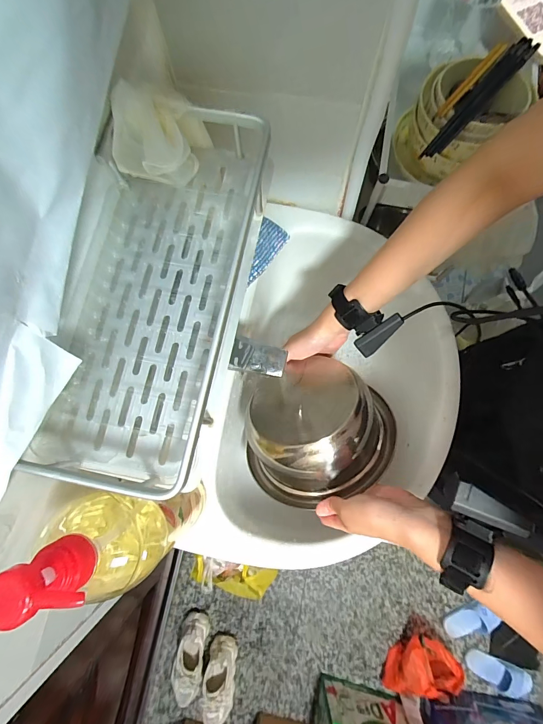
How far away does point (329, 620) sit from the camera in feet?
3.990

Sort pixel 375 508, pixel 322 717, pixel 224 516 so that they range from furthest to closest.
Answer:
pixel 322 717
pixel 224 516
pixel 375 508

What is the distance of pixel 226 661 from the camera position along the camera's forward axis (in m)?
1.175

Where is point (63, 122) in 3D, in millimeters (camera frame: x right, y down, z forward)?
(-132, -152, 214)

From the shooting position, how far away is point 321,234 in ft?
1.665

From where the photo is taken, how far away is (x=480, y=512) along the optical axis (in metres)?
0.310

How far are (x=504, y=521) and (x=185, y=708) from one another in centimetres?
154.5

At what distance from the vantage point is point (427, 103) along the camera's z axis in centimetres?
47.0

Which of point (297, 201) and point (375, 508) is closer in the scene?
point (375, 508)

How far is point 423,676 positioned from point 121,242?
156.4cm

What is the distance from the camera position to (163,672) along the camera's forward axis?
128.7cm

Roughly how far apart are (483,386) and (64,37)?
28.18 inches

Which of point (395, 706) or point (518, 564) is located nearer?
point (518, 564)

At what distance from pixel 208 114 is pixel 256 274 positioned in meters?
0.225

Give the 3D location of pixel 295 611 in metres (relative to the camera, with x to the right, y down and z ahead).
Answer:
(0.088, 0.921, 1.238)

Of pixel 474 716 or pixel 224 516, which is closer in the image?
pixel 224 516

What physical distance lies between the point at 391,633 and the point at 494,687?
38.5cm

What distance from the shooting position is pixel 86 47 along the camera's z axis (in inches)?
8.28

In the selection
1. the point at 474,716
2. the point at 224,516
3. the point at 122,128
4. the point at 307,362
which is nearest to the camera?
the point at 122,128

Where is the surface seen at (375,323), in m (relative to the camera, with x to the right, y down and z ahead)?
(0.140, -0.052, 0.452)

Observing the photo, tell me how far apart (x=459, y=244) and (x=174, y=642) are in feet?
5.314

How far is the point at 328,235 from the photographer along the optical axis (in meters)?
0.507

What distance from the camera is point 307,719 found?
121.8cm
